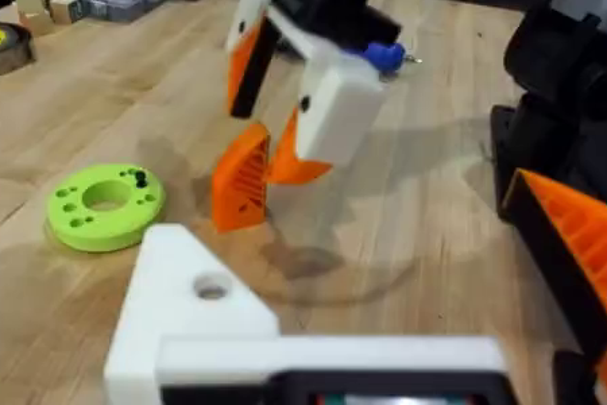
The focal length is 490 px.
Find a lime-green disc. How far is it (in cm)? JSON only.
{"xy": [107, 201], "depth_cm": 40.5}
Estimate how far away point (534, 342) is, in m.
0.329
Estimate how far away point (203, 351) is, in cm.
10.2
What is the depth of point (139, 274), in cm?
13.7
